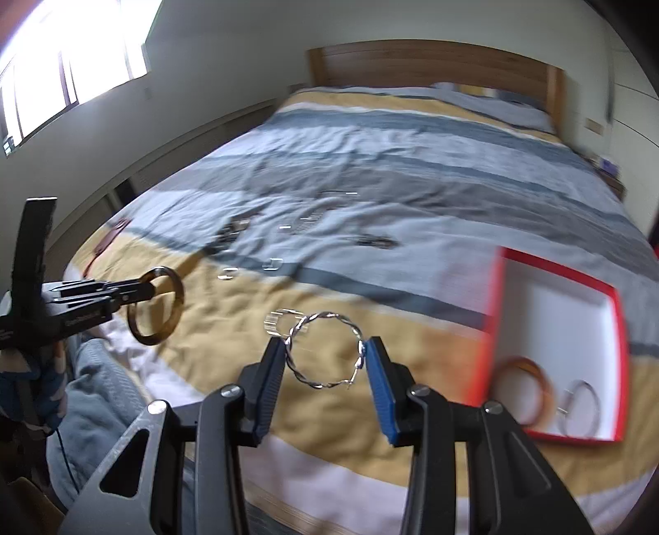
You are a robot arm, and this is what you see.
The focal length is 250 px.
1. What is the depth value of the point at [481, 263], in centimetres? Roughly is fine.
approximately 29 cm
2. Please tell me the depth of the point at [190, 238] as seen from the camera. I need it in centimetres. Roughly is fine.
approximately 43 cm
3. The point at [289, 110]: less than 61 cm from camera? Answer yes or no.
no
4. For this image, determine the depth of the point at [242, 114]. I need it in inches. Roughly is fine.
approximately 64 in
